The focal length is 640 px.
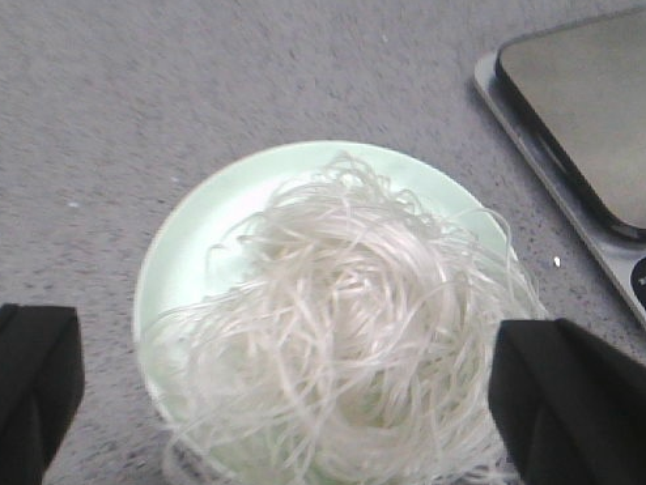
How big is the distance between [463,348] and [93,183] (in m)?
0.234

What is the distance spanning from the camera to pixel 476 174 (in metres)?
0.375

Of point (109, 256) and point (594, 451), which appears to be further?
point (109, 256)

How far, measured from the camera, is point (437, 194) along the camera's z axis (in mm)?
350

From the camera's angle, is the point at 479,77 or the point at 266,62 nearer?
the point at 479,77

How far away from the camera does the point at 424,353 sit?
0.819 ft

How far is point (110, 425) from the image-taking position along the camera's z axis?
295 millimetres

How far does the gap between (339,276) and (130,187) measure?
170 millimetres

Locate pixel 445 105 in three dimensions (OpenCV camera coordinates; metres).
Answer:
(0.077, -0.087, 0.406)

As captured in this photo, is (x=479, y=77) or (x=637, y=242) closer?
(x=637, y=242)

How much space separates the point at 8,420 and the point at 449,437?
19.7 cm

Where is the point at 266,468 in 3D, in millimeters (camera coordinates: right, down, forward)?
(-23, 92, 266)

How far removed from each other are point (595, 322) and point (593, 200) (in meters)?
0.060

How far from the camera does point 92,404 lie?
0.985ft

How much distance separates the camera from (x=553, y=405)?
8.6 centimetres

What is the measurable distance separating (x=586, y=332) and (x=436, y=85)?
0.340 metres

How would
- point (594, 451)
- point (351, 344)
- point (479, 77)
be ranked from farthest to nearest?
point (479, 77), point (351, 344), point (594, 451)

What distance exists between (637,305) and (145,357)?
0.744ft

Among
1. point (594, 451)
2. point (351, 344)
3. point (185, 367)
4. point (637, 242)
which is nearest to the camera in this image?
point (594, 451)

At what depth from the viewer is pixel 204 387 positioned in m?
0.289

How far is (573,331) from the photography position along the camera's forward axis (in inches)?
3.87

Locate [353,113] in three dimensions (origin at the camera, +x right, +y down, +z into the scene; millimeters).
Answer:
(19, -82, 402)

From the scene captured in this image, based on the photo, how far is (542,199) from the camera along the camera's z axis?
14.29 inches
